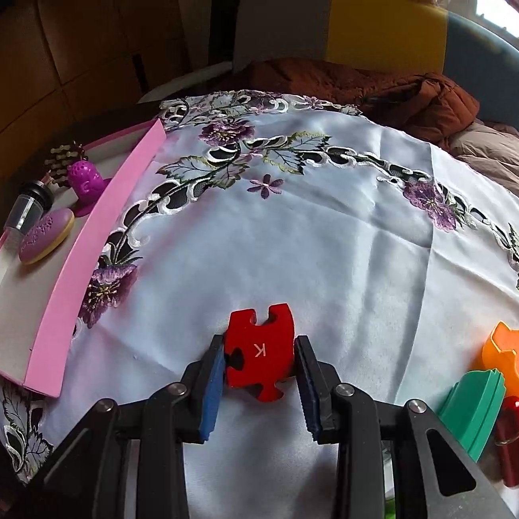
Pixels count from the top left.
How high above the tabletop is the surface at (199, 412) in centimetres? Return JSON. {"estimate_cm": 4.2}
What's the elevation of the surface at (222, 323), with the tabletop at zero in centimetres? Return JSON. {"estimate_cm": 0.0}
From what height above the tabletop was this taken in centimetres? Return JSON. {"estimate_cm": 12.4}
